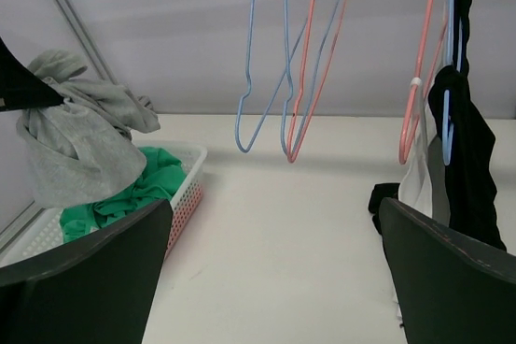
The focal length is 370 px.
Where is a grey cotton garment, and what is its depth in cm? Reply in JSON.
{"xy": [84, 159], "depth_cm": 47.8}
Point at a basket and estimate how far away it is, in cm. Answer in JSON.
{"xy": [43, 236], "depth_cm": 66.9}
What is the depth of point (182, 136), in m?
0.971
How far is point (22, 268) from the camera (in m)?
0.079
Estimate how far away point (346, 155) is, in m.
0.777
